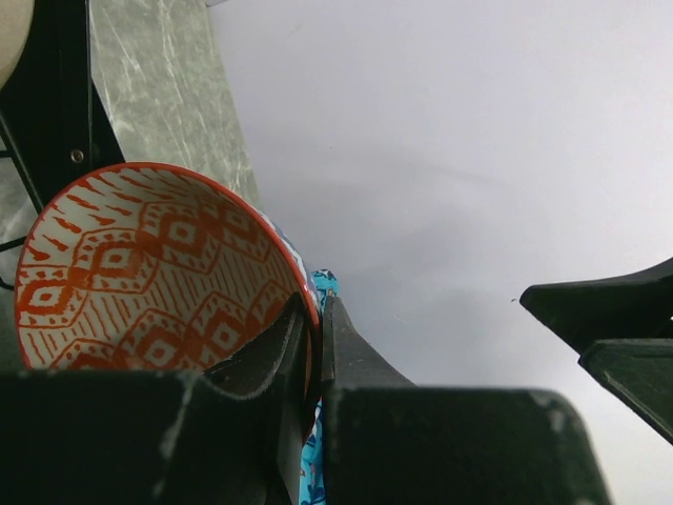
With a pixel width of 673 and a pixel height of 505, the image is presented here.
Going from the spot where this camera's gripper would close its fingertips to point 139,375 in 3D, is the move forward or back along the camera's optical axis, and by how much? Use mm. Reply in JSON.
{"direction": "back", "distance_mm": 115}

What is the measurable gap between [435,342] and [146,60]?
1.565 feet

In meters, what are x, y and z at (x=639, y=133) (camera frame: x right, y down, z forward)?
(0.369, -0.148, 0.493)

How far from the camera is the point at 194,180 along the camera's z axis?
0.130 meters

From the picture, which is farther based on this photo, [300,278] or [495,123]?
[495,123]

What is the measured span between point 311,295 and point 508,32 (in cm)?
50.9

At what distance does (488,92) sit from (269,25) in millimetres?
293

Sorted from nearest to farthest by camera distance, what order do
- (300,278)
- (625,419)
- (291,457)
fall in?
(291,457) < (300,278) < (625,419)

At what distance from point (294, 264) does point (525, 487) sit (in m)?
0.099

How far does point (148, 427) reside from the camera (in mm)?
31

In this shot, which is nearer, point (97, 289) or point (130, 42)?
point (97, 289)

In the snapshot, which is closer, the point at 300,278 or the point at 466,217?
the point at 300,278

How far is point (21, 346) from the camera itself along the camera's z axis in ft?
0.502

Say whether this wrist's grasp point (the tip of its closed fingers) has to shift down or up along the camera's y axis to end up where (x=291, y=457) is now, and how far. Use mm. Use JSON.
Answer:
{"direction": "down", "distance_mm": 19}

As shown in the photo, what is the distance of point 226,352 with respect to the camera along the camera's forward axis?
16.7 cm

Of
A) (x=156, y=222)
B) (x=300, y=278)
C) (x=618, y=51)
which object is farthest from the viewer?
(x=618, y=51)

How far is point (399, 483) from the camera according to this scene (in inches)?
1.15

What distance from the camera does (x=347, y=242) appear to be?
22.34 inches

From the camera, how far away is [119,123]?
0.943 feet

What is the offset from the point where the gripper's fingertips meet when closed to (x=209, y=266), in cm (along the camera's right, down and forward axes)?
(-4.4, -1.3, 1.3)

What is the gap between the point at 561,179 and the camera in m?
0.516

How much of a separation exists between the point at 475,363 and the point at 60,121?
55.4 cm

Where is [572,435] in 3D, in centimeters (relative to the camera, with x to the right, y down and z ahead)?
(1.9, 1.4, 3.2)

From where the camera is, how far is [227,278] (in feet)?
0.531

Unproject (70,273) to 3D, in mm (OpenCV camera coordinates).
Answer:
(-102, 7, 157)

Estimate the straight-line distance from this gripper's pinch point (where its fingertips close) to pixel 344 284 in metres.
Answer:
0.430

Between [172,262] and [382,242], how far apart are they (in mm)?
419
